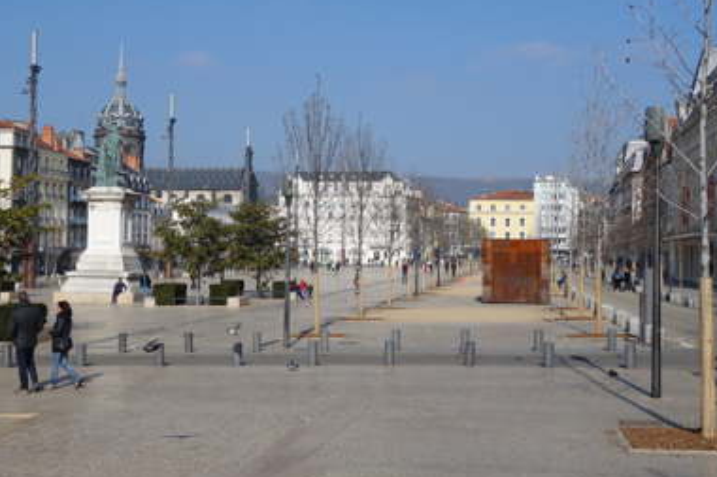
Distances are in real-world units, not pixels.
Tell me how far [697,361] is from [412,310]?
22.6 m

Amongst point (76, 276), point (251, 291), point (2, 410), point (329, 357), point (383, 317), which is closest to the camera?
point (2, 410)

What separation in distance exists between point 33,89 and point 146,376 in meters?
39.8

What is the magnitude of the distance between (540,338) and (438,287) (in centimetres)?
4918

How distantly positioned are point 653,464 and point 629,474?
723 millimetres

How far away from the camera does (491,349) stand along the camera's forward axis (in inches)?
1097

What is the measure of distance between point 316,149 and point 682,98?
20245mm

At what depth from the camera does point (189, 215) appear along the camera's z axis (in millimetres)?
55853

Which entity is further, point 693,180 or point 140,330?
point 693,180

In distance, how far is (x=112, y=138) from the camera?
54.6 meters

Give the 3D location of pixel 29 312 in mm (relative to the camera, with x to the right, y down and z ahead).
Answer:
(-5653, 1270, 19138)

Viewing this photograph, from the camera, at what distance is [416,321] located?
39290 mm

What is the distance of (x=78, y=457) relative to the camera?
12.7 m

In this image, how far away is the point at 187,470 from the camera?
39.1ft

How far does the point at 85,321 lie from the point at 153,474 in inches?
1050

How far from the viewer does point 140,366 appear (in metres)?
23.3

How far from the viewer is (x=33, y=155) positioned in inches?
2115

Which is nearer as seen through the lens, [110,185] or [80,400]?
[80,400]

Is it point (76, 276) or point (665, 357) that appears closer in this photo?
point (665, 357)

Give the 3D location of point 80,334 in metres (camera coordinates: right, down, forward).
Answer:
(-7.88, 2.73, 31.70)

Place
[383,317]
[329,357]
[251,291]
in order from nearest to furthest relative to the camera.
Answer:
1. [329,357]
2. [383,317]
3. [251,291]

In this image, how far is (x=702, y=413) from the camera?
1404 centimetres

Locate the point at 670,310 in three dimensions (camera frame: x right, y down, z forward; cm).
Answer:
(1328, 306, 5023)
